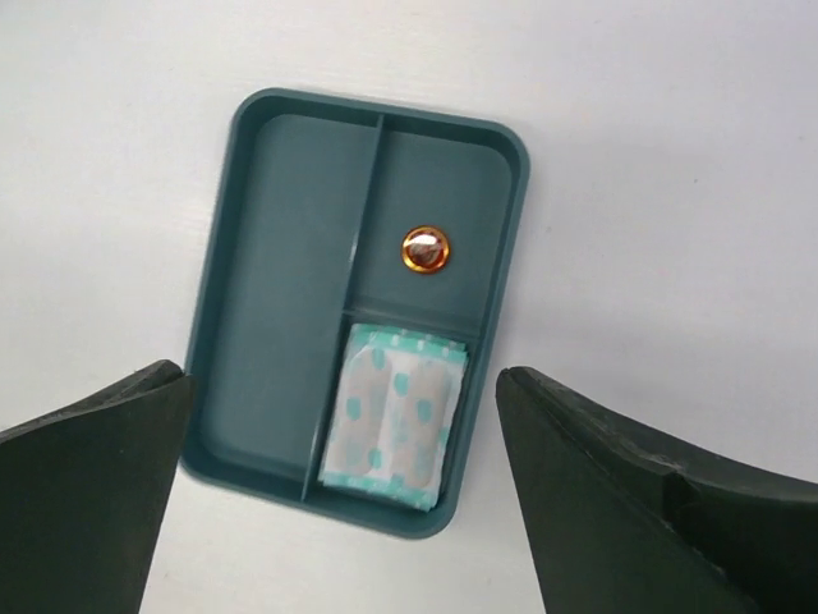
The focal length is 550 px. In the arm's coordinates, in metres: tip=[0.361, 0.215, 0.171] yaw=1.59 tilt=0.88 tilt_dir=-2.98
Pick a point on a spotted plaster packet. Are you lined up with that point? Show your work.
Spotted plaster packet: pixel (399, 383)
Going straight down, the gripper lands at: (393, 336)
Offset right in the picture ≈ 0.003 m
Offset up in the picture ≈ -0.026 m
Picture right, in the arm's axes = (cos(yaw), sin(yaw)) = (cos(1.59), sin(1.59)) = (-0.019, 1.000)
Picture up, in the arm's axes = (-sin(yaw), cos(yaw)) = (-1.000, -0.019)
Move = offset right × picture right + offset up × picture up = 0.003 × (-0.019, 1.000) + (-0.026) × (-1.000, -0.019) = (0.026, 0.003) m
New position = tip + move = (0.361, 0.215) + (0.026, 0.003) = (0.387, 0.218) m
Length of the move = √(0.026² + 0.003²) = 0.026 m
Lined up (within 0.02 m)? 0.026 ≥ 0.02, so no
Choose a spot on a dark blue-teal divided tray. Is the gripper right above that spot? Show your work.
Dark blue-teal divided tray: pixel (350, 172)
Going straight down, the gripper lands at: (393, 336)
Offset right in the picture ≈ -0.025 m
Offset up in the picture ≈ 0.091 m
Picture right, in the arm's axes = (cos(yaw), sin(yaw)) = (cos(1.59), sin(1.59)) = (-0.019, 1.000)
Picture up, in the arm's axes = (-sin(yaw), cos(yaw)) = (-1.000, -0.019)
Move = offset right × picture right + offset up × picture up = -0.025 × (-0.019, 1.000) + 0.091 × (-1.000, -0.019) = (-0.091, -0.027) m
New position = tip + move = (0.361, 0.215) + (-0.091, -0.027) = (0.270, 0.188) m
Length of the move = √((-0.091)² + (-0.027)²) = 0.095 m
Lined up (within 0.02 m)? 0.095 ≥ 0.02, so no
